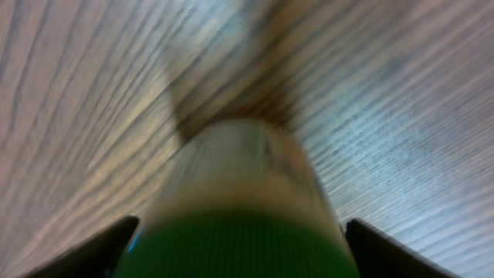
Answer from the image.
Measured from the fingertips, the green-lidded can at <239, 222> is 3.8 cm away.
